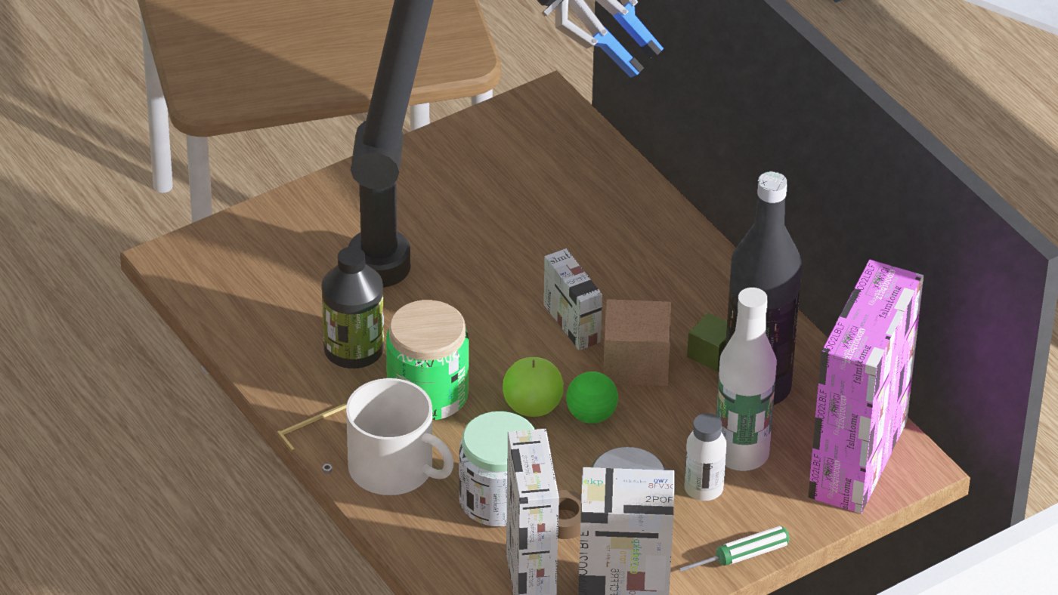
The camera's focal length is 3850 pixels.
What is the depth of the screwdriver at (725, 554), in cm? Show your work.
Real size: about 12.4 cm
Edge pixels: (679, 570), (788, 533)
Apparent size = sqrt((788 - 679)^2 + (570 - 533)^2) = 115 px
Depth = focal length * real size / apparent size = 3850 * 12.4 / 115 = 415.1 cm
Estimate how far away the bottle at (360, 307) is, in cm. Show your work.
Real size: about 6.6 cm
Edge pixels: (322, 308), (382, 307)
Apparent size = sqrt((382 - 322)^2 + (308 - 307)^2) = 60 px
Depth = focal length * real size / apparent size = 3850 * 6.6 / 60 = 423.5 cm
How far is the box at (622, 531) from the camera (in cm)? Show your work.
Real size: about 9.3 cm
Edge pixels: (581, 530), (672, 534)
Apparent size = sqrt((672 - 581)^2 + (534 - 530)^2) = 91 px
Depth = focal length * real size / apparent size = 3850 * 9.3 / 91 = 393.5 cm
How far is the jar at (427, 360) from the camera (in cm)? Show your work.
Real size: about 8.8 cm
Edge pixels: (386, 360), (468, 360)
Apparent size = 468 - 386 = 82 px
Depth = focal length * real size / apparent size = 3850 * 8.8 / 82 = 413.2 cm
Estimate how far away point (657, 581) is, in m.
3.964
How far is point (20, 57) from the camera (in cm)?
575.9
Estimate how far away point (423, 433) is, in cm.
409.8
